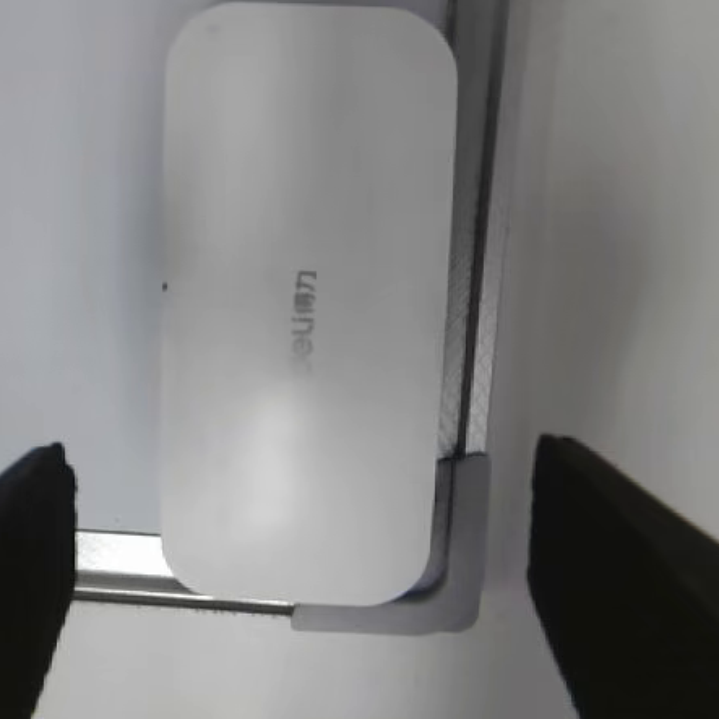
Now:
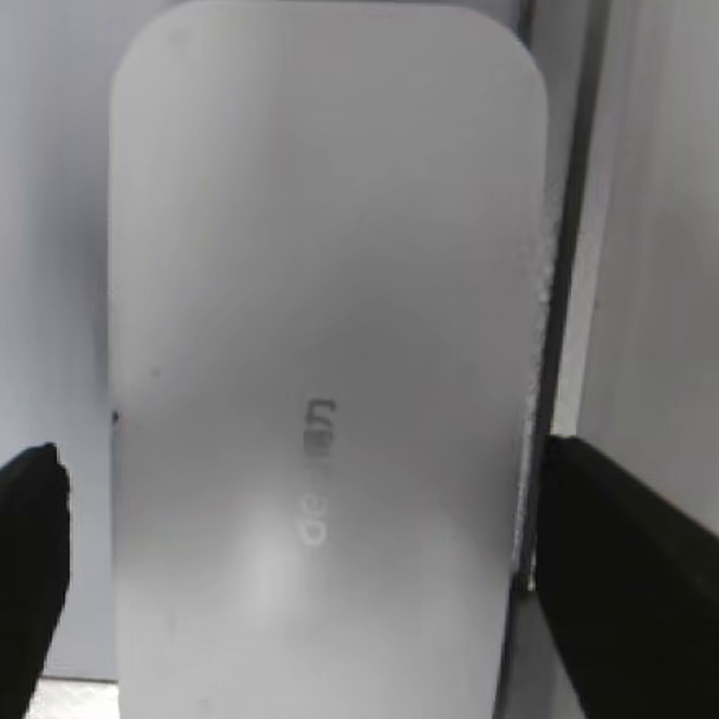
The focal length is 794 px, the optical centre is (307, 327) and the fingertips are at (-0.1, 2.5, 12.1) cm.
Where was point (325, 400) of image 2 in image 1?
[309, 271]
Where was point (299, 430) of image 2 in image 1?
[290, 294]
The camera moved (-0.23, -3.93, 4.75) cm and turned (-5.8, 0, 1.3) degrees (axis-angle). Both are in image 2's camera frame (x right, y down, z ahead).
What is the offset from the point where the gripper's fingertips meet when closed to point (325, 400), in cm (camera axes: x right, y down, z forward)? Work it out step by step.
Same point in image 1: (309, 271)
Lens distortion: small
Corrected for the turn = (309, 271) rotated by (5.8, 0, -1.3) degrees = (307, 189)
Shift in y = 189 − 400 = -211 px
Pixels from centre = 189 − 327 = -138 px
Depth = (focal length × move down − pixels from centre × move ahead) ÷ shift = (794 × (-3.93) − (-138) × 4.75) ÷ (-211) = (-3120.42 − (-655.5)) ÷ (-211) = -2464.92 ÷ (-211) = 11.7 cm
Right of the camera = (x − centre x) × depth ÷ focal length = (325 − 307) × 11.7 ÷ 794 = 0.3 cm
Down from the camera = (y − centre y) × depth ÷ focal length = (400 − 327) × 11.7 ÷ 794 = 1.1 cm
From the fingertips = (right, down, depth) − fingertips = (0.3, 1.1, 11.7) − (-0.1, 2.5, 12.1) = (0.4, -1.4, -0.4) cm
Between the fingers? maybe
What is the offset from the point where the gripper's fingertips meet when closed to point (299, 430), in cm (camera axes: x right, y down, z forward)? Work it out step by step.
Same point in image 1: (290, 294)
Lens distortion: small
Corrected for the turn = (290, 294) rotated by (5.8, 0, -1.3) degrees = (288, 213)
Shift in y = 213 − 430 = -217 px
Pixels from centre = 213 − 327 = -114 px
Depth = (focal length × move down − pixels from centre × move ahead) ÷ shift = (794 × (-3.93) − (-114) × 4.75) ÷ (-217) = (-3120.42 − (-541.5)) ÷ (-217) = -2578.92 ÷ (-217) = 11.9 cm
Right of the camera = (x − centre x) × depth ÷ focal length = (299 − 307) × 11.9 ÷ 794 = -0.1 cm
Down from the camera = (y − centre y) × depth ÷ focal length = (430 − 327) × 11.9 ÷ 794 = 1.5 cm
From the fingertips = (right, down, depth) − fingertips = (-0.1, 1.5, 11.9) − (-0.1, 2.5, 12.1) = (0.0, -1.0, -0.2) cm
Between the fingers? yes
